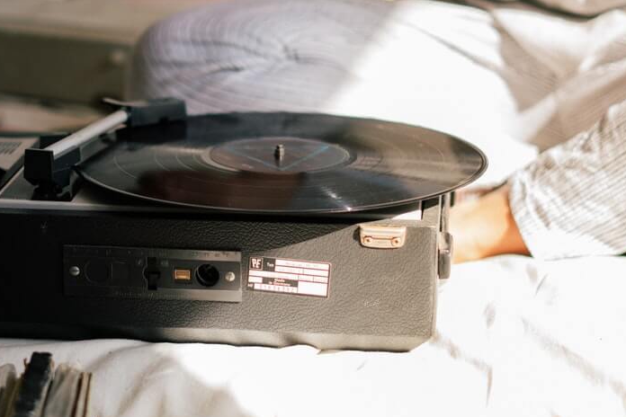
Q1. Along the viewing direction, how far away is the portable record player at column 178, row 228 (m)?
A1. 0.938 m

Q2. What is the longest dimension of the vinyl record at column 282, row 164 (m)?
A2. 0.281 m

